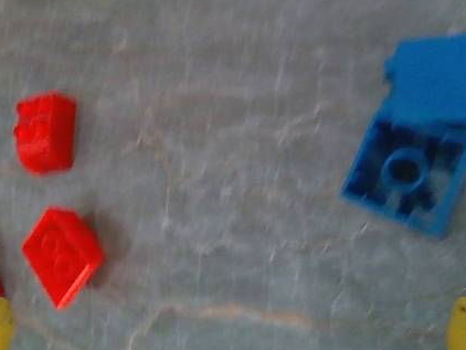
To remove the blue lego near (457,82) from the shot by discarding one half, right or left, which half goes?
right

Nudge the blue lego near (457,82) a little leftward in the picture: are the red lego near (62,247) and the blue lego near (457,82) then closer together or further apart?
closer together

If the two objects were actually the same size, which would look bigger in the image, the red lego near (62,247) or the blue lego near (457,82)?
the blue lego

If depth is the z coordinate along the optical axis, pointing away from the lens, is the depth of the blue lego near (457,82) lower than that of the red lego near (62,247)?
yes

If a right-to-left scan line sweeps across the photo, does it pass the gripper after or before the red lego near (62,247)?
before

